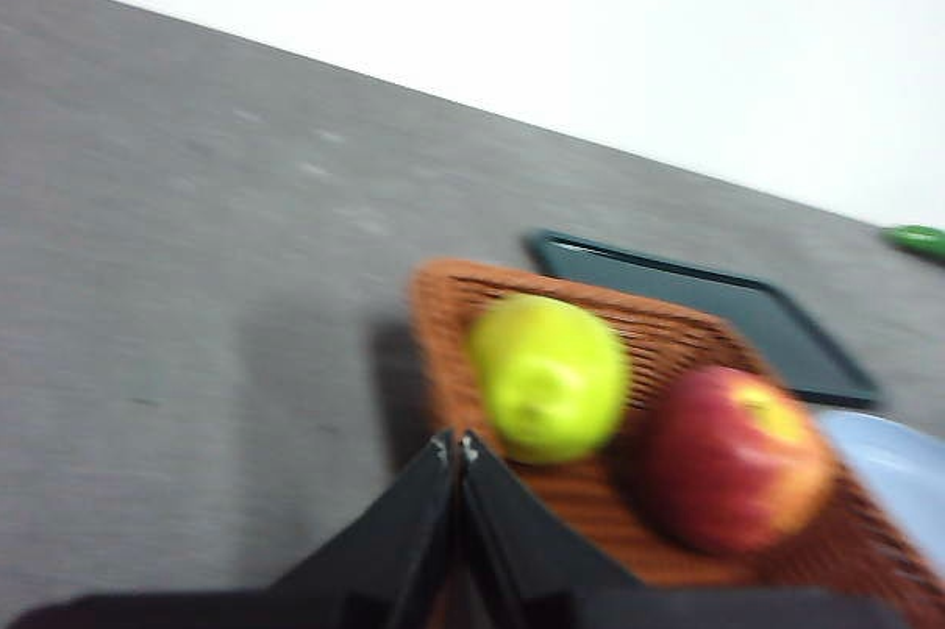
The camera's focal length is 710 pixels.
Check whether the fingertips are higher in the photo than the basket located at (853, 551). Yes.
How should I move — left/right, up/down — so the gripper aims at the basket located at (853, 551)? You'd go 6.5 inches right and 4.9 inches down.
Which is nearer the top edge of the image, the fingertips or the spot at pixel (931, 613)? The fingertips are closer to the top edge than the spot at pixel (931, 613).
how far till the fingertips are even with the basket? 5.0 inches ahead.
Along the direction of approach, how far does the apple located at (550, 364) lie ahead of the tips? Around 5.1 inches to go.
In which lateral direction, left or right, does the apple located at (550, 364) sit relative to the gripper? Pretty sure it's right.
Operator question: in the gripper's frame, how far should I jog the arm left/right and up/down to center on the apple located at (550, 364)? You'd move 1.4 inches right and 1.6 inches down.
